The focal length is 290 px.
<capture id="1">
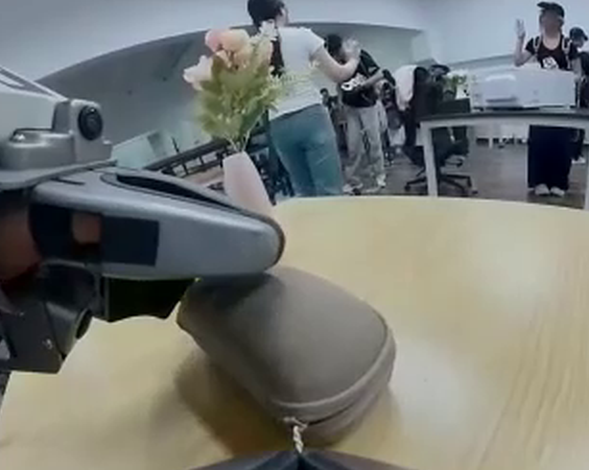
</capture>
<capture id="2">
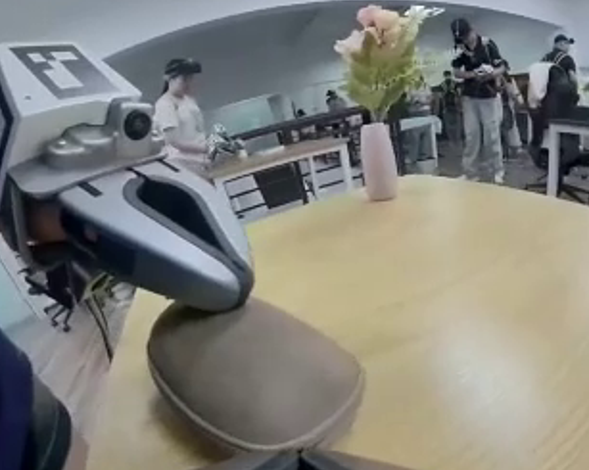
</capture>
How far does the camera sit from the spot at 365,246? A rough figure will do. 0.34 m.
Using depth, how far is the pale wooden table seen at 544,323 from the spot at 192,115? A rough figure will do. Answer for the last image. 2.44 m.
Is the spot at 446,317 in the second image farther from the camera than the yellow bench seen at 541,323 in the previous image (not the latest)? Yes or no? Yes.
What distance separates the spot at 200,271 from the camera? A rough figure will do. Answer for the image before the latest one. 0.12 m.
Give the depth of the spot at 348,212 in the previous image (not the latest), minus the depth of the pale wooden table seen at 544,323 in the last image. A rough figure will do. 0.31 m.
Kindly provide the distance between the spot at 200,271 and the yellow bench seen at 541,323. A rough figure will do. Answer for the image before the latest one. 0.21 m.
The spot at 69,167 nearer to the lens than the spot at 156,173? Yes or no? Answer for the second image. Yes.
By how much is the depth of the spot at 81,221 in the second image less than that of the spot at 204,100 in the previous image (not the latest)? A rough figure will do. 0.29 m.
